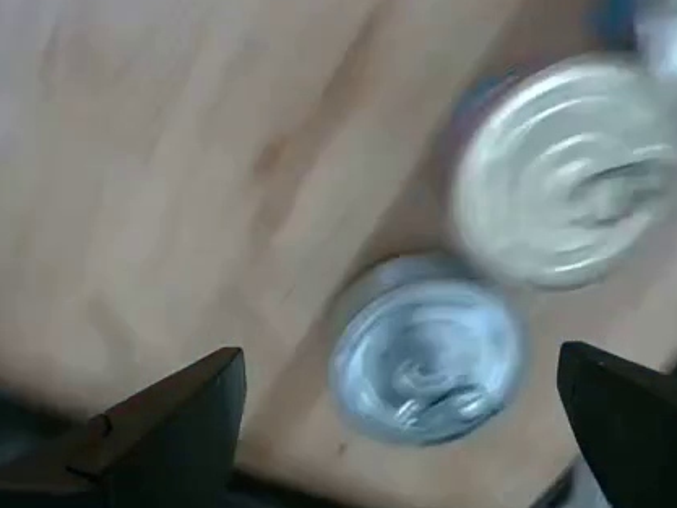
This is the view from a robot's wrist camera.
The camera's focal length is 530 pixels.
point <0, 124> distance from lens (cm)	16.6
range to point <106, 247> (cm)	18.1
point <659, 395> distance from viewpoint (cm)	7.5
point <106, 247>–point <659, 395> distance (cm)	16.7
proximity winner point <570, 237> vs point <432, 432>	point <570, 237>
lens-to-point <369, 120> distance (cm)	17.0
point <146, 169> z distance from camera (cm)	17.4
